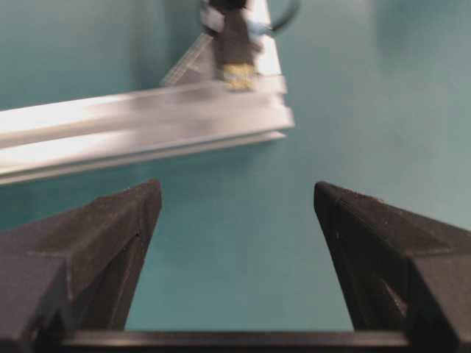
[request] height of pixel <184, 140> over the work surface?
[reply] About 28 mm
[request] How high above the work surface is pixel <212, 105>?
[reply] About 26 mm
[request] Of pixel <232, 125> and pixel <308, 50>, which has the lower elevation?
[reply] Pixel <308, 50>
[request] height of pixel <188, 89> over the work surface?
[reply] About 27 mm
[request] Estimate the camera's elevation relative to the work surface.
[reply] About 254 mm
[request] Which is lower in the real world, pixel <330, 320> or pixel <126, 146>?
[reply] Pixel <330, 320>
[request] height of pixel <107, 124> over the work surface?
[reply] About 25 mm
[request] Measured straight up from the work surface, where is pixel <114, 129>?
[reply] About 24 mm
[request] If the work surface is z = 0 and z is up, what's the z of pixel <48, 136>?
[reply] About 27 mm
